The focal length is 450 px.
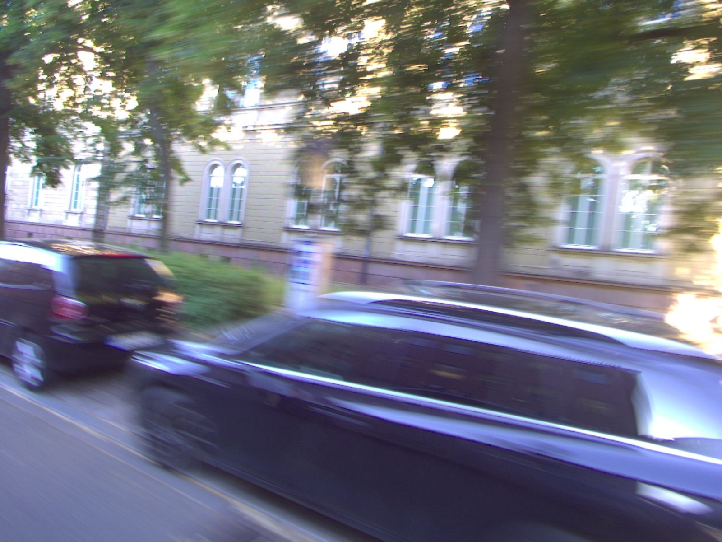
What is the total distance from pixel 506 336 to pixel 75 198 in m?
36.0

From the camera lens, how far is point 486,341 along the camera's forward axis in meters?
2.32

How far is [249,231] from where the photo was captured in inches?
936

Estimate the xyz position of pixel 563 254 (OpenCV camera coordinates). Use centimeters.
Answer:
(750, -59, 1689)

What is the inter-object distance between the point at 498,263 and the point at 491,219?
0.60 m

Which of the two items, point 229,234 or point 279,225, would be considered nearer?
point 279,225

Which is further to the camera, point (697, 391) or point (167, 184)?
point (167, 184)

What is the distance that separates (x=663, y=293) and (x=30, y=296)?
17.4 meters

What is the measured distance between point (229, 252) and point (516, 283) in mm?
14930

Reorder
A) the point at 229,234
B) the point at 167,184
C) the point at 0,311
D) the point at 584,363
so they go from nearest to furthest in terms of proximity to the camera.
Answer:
the point at 584,363 < the point at 0,311 < the point at 167,184 < the point at 229,234

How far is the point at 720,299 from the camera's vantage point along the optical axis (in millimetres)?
14700

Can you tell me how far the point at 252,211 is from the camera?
23.8 meters

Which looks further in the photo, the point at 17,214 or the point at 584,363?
the point at 17,214

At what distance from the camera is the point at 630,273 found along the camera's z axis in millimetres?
15938

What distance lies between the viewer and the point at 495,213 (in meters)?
6.23

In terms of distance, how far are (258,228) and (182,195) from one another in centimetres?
632

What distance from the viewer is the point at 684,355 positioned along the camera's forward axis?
2.03 metres

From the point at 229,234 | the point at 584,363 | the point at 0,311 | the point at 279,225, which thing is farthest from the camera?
the point at 229,234

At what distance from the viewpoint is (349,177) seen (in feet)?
26.4

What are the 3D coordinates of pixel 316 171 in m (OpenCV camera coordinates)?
(-0.66, -1.39, 6.51)

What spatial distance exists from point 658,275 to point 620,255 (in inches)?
50.2

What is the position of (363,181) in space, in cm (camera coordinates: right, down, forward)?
(4, -160, 835)

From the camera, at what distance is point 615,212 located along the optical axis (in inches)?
639
